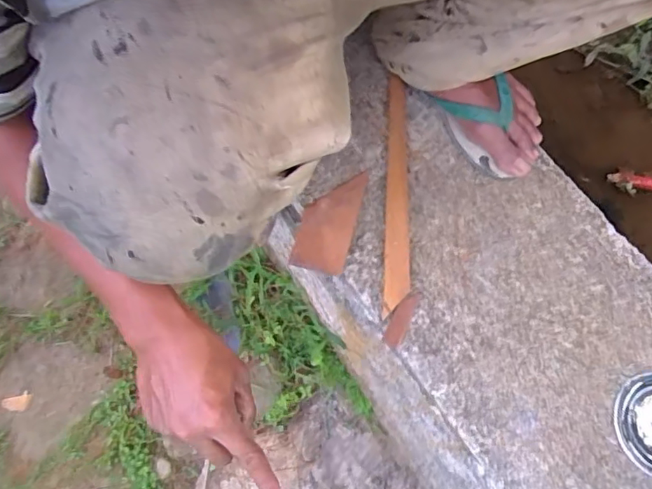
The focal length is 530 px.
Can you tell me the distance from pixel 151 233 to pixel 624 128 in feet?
5.225

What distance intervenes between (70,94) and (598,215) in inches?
22.71

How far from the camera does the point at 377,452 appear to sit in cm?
108.6

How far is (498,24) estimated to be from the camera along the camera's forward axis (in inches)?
19.75

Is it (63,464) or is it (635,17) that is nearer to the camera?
(635,17)

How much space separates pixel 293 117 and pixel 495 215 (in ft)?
1.322

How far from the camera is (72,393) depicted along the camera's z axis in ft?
3.840

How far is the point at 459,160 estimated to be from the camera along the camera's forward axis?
64.8cm

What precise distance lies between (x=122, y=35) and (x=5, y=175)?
0.241 m

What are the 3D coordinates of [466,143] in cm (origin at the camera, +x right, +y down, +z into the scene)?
(16.8, -12.0, 63.4)

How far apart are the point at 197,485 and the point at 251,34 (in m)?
1.031

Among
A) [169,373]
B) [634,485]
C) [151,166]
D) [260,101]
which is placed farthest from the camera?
[634,485]

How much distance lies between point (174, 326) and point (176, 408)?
0.067m

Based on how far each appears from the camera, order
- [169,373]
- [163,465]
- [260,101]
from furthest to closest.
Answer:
[163,465] → [169,373] → [260,101]

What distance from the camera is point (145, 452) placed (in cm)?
111.2

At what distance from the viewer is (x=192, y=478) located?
1.107 meters

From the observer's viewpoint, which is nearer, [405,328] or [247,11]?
[247,11]

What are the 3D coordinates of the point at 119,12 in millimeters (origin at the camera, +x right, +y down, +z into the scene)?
(-101, -114, 265)

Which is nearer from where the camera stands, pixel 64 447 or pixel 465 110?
pixel 465 110

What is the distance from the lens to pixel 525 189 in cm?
63.0

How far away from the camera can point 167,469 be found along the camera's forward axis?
1.107 metres

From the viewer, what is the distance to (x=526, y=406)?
1.827 feet

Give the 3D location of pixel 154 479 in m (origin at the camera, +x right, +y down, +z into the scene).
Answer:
(-0.351, 0.481, 1.100)
